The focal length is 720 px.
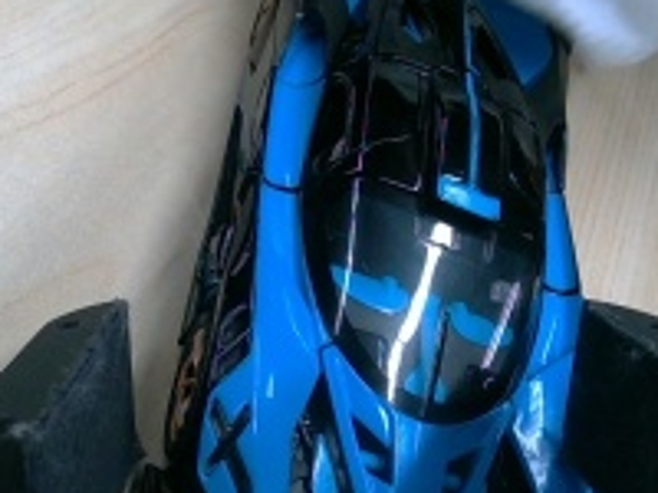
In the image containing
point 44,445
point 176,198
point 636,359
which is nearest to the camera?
point 44,445

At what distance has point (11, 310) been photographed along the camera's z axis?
10.8cm

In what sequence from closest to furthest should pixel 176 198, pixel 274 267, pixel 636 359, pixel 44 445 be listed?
pixel 44 445, pixel 636 359, pixel 274 267, pixel 176 198

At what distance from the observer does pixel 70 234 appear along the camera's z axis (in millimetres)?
119

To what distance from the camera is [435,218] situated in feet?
0.363

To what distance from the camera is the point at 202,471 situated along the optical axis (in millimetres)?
90

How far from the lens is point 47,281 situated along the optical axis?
0.113 meters

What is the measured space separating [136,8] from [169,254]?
6.1 cm

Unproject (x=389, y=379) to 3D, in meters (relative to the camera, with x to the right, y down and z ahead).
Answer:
(0.008, 0.019, 0.100)

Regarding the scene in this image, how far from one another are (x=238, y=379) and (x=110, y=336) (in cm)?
1.9

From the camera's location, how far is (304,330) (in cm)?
10.0

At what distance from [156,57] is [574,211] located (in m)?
0.105

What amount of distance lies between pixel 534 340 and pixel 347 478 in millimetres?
31

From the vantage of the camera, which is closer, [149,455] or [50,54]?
[149,455]

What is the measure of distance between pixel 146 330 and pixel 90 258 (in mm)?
16

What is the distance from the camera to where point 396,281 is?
10.6 centimetres

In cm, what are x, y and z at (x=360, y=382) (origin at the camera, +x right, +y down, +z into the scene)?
(0.4, 1.9, 9.9)

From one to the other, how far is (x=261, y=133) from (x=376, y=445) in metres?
0.046

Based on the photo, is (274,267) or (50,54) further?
(50,54)

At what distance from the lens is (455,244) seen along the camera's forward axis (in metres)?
0.111

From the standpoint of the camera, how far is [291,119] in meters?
0.102

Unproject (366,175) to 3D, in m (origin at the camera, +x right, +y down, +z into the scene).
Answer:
(0.006, -0.011, 0.110)
